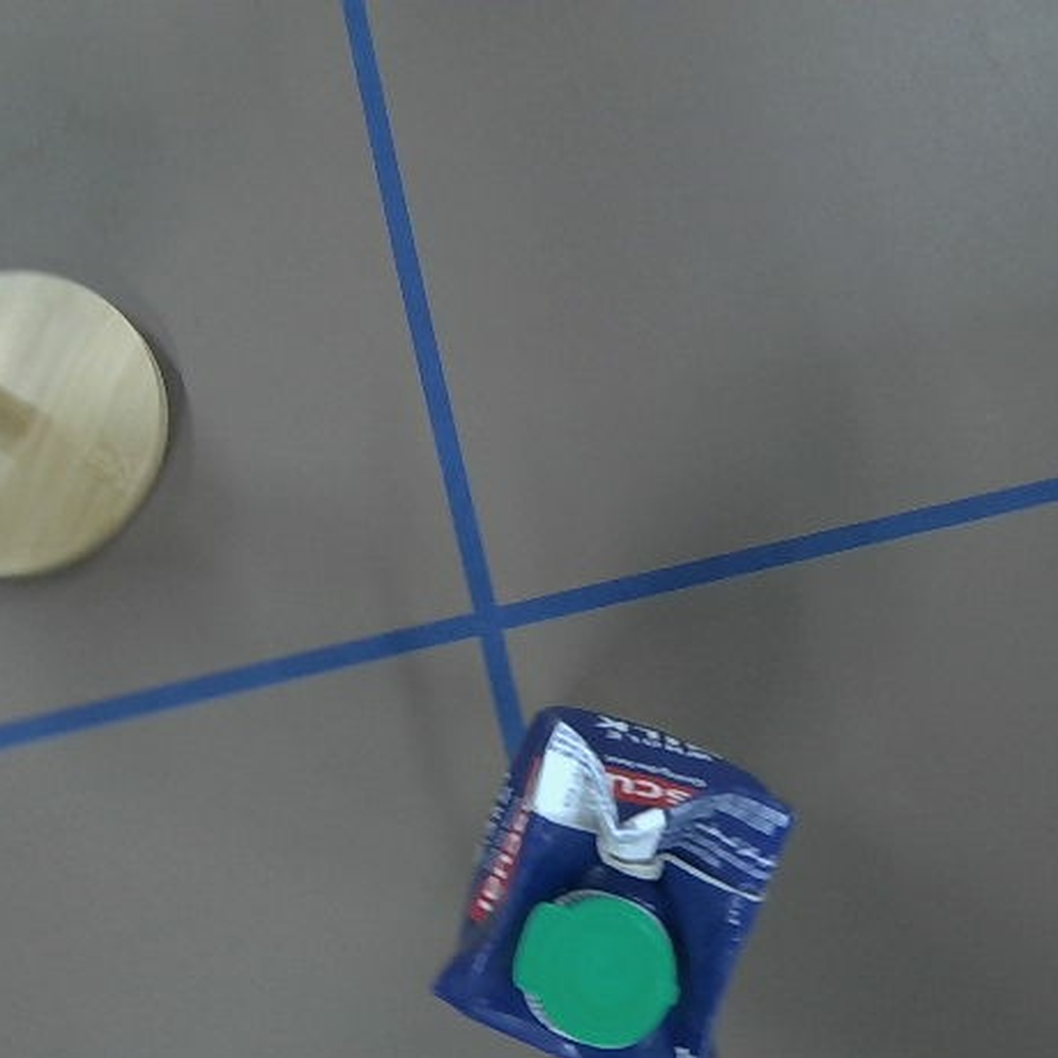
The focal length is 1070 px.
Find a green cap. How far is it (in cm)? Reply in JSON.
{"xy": [594, 955], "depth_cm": 22.9}
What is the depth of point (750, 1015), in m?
0.412
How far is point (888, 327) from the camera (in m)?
0.457
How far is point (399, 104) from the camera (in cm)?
47.2
